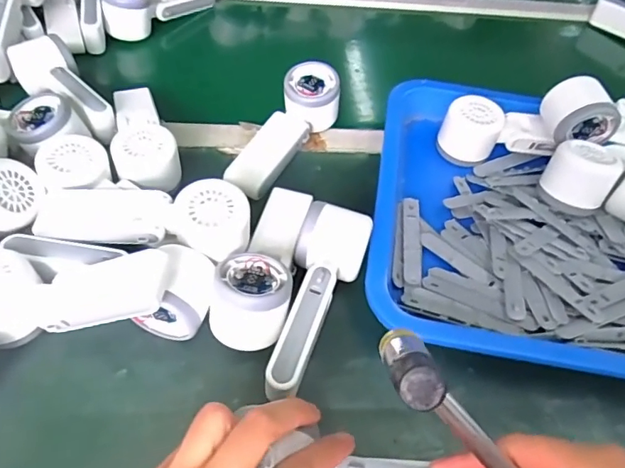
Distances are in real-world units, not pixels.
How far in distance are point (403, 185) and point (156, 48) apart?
424 mm

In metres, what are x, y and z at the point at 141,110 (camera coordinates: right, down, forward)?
(-0.174, -0.127, 0.497)

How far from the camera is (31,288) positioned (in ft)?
1.149

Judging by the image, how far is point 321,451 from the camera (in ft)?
0.866

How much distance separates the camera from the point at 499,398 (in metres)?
0.374

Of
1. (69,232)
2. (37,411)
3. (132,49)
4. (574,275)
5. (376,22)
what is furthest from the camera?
(376,22)

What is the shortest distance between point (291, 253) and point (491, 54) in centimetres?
77.2

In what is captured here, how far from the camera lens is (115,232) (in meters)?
0.377

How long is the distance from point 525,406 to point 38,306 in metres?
0.367

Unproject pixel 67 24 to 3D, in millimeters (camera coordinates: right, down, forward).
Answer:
(-322, -275, 635)

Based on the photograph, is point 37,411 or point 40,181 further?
point 40,181

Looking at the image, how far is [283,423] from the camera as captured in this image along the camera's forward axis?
261 millimetres

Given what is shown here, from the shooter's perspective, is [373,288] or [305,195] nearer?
[373,288]

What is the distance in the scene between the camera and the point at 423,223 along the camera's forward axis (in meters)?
0.465

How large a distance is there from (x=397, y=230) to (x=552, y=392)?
0.590 ft

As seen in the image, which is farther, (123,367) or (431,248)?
(431,248)

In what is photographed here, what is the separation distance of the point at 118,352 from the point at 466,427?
25.4cm

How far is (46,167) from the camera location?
40.8 cm

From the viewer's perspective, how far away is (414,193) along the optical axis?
0.502 meters

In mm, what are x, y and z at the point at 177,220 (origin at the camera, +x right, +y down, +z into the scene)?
(-103, -11, 372)

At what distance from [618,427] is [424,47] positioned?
0.862 meters

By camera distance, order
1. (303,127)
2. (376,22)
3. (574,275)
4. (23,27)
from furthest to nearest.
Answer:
(376,22), (23,27), (303,127), (574,275)

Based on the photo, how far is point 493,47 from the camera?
96.7 centimetres
